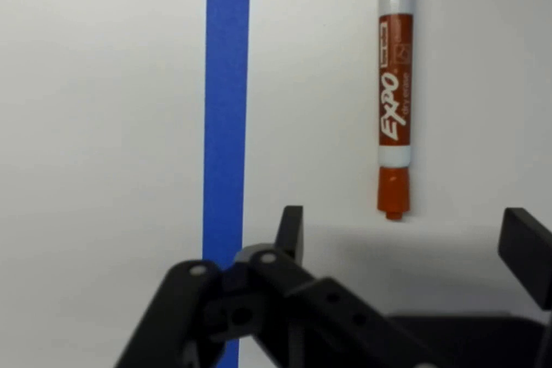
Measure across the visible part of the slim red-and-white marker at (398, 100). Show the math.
Physical span ~ 1.7 cm
Edge pixels: (379, 100), (411, 100)
Span in the image = 411 - 379 = 32 px
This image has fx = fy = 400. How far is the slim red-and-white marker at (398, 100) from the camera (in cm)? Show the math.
Distance = focal length * physical span / span in the image = 400 * 1.7 / 32 = 21.2 cm
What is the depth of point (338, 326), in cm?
8.3
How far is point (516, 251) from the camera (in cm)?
14.8
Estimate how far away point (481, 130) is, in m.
0.218
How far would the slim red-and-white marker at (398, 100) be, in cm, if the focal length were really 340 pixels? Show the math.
Distance = focal length * physical span / span in the image = 340 * 1.7 / 32 = 18.1 cm
